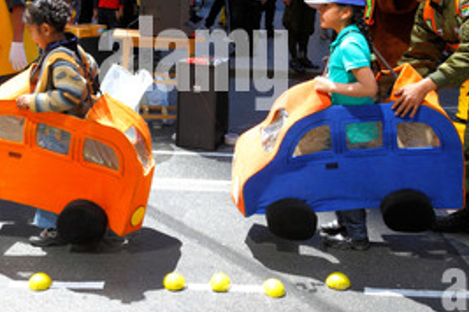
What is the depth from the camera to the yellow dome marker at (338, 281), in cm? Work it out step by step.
Opposite edges: (324, 281), (350, 281)
Real span parallel to the image plane ≈ 14.3 cm
Span in pixels = 350 - 324 = 26 px
Focal length ≈ 620 px
Depth = focal length · real span / span in pixels = 620 · 14.3 / 26 = 341.0 cm
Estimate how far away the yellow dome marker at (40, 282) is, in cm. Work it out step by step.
Opposite edges: (28, 282), (52, 282)
Real span parallel to the image plane ≈ 13.1 cm
Span in pixels = 52 - 28 = 24 px
Depth = focal length · real span / span in pixels = 620 · 13.1 / 24 = 338.4 cm
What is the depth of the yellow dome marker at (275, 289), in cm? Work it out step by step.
Opposite edges: (262, 288), (284, 288)
Real span parallel to the image plane ≈ 12.0 cm
Span in pixels = 284 - 262 = 22 px
Depth = focal length · real span / span in pixels = 620 · 12.0 / 22 = 338.2 cm
